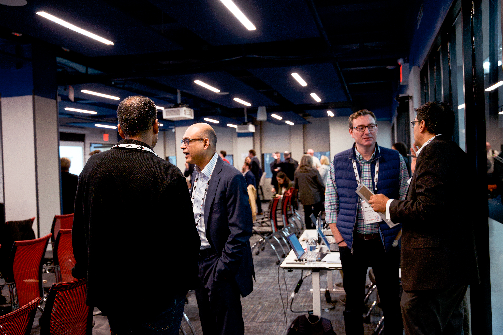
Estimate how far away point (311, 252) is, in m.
3.02
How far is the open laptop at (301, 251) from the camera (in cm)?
297.1
